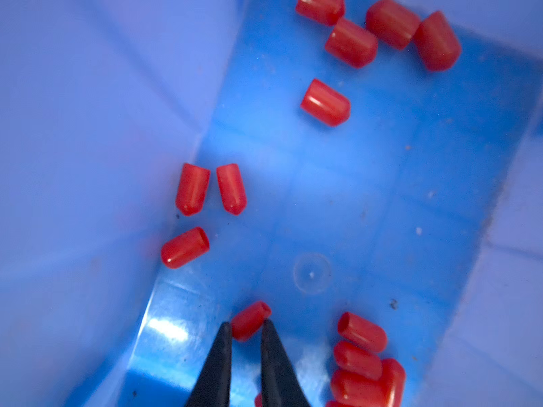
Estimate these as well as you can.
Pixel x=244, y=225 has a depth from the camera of ten centimetres.
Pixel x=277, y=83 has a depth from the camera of ten centimetres.
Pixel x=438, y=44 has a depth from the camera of nine centimetres.
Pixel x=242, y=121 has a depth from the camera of ten centimetres.
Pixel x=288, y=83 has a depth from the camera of ten centimetres.
